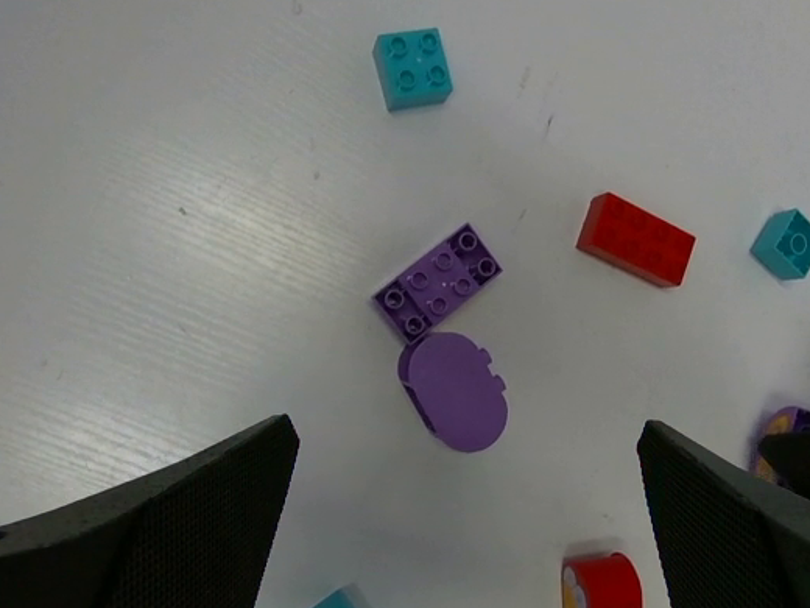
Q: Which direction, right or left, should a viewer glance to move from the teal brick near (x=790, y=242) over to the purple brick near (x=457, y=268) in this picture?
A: left
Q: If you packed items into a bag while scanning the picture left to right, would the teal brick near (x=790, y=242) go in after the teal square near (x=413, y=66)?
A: yes
